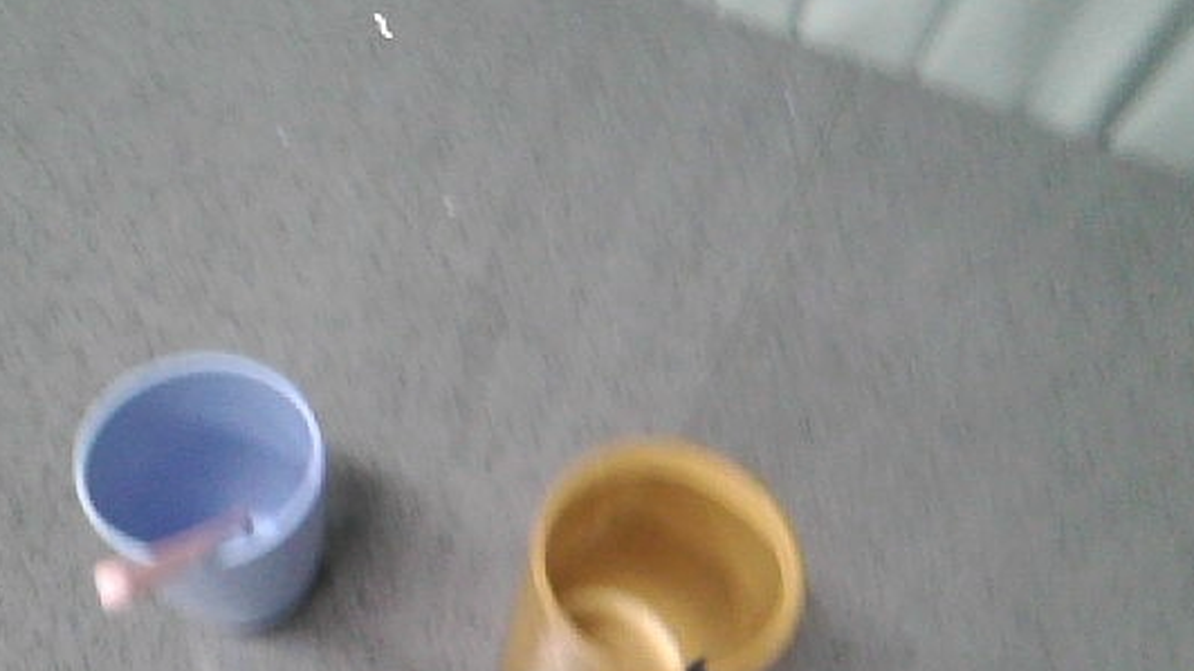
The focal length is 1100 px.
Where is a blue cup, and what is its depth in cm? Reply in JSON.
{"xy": [200, 436], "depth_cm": 40.6}
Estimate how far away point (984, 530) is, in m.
0.49
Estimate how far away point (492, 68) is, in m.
0.59
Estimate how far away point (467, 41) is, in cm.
59.9
